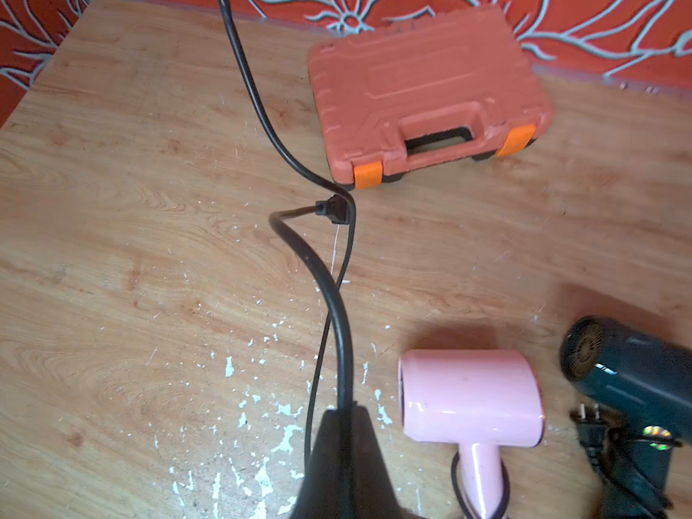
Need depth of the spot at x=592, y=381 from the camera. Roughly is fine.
27 cm.

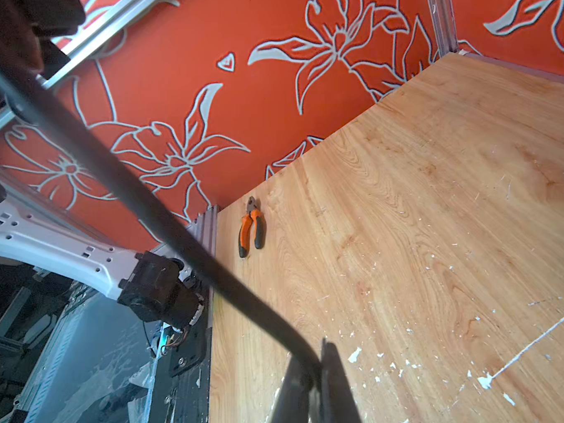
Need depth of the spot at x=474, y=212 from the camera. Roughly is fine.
38 cm.

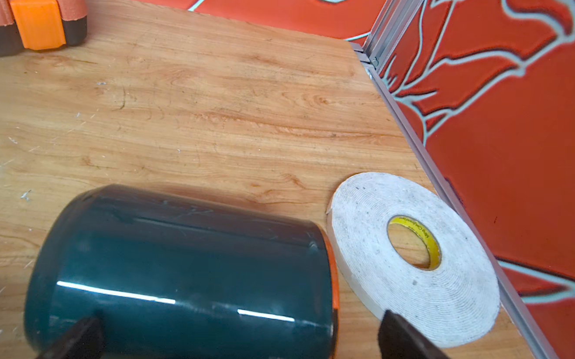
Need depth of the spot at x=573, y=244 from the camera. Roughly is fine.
29 cm.

